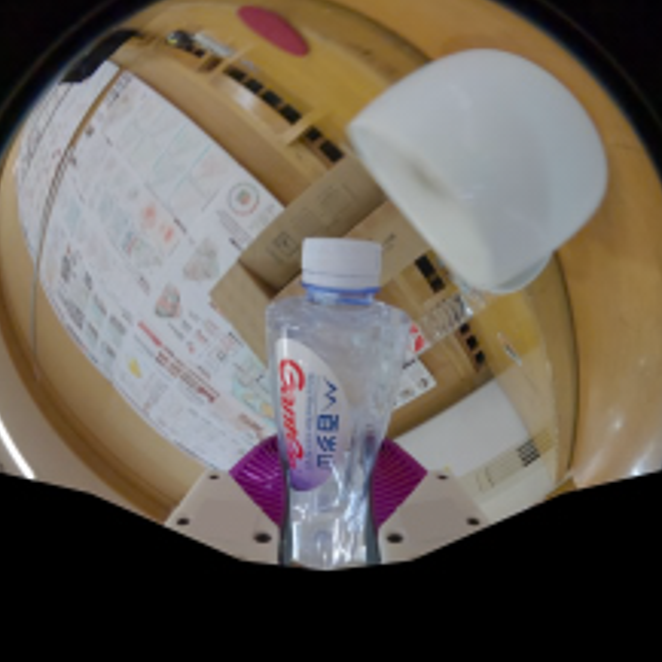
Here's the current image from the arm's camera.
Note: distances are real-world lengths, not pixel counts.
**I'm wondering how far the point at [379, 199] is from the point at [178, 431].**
48.6 inches

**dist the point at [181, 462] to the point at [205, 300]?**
39.4 inches

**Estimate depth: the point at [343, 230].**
18.3 inches

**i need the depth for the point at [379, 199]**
17.0 inches

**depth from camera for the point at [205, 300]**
28.3 inches

